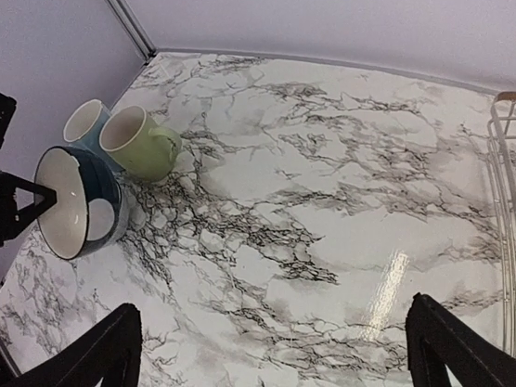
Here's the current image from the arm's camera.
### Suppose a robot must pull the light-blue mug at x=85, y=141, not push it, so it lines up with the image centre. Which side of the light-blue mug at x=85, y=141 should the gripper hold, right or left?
Right

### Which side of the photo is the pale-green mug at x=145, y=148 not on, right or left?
Right

